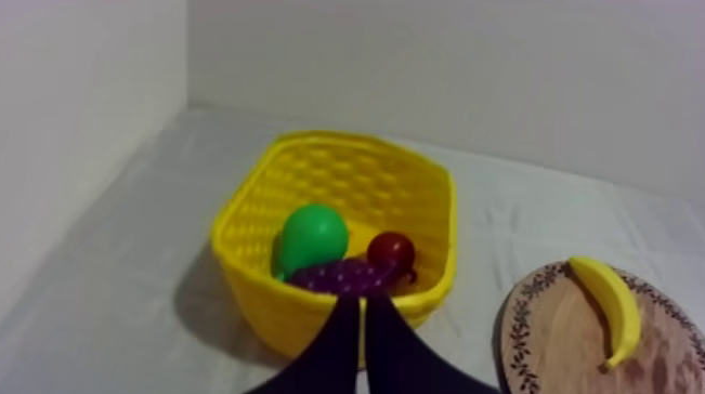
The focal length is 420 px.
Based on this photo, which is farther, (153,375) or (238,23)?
(238,23)

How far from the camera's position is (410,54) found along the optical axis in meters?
0.648

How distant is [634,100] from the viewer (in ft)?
2.001

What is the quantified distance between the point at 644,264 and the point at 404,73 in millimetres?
487

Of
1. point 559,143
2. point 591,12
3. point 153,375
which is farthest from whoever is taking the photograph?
point 559,143

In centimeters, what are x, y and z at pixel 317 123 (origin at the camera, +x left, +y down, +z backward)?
(6.1, -12.8, -72.8)

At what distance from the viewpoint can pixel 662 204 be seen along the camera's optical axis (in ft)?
2.131

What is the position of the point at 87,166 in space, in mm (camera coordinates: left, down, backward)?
(351, -41, -474)

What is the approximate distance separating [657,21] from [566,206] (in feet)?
1.225

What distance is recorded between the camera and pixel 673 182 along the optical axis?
663 millimetres

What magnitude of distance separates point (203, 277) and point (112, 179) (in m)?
0.251

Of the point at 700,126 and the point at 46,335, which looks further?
the point at 700,126

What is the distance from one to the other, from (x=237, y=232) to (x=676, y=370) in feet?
1.639

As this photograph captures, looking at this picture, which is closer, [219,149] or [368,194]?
[368,194]

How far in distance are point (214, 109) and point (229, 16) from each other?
180 mm

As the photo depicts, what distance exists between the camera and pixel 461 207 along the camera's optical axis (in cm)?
57.2

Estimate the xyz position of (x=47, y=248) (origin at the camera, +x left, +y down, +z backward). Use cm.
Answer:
(36.8, 6.2, -40.5)

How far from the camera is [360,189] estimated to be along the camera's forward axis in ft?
1.601

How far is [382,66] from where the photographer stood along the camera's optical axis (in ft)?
2.181

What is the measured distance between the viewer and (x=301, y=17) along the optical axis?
644mm

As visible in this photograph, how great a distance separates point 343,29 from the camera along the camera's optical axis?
0.644 m

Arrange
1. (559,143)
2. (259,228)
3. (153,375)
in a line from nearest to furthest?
(153,375)
(259,228)
(559,143)

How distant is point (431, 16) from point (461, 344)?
48.7 cm
